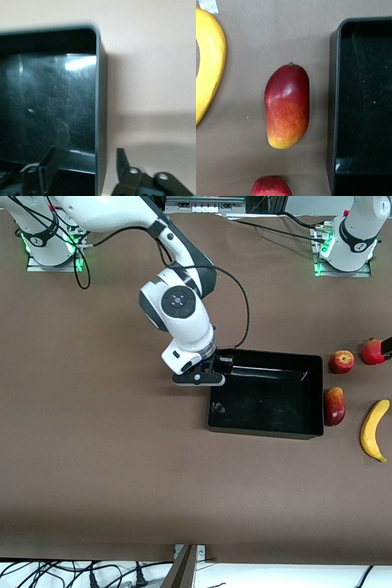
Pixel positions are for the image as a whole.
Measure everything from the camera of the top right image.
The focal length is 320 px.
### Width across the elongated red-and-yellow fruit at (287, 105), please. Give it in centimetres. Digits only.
5.9

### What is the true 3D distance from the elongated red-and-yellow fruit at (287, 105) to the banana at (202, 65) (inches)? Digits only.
5.1

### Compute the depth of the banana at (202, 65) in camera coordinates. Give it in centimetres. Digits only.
43.0

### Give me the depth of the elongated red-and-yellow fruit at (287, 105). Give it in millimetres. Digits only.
420

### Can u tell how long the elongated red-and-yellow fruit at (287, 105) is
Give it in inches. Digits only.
4.5

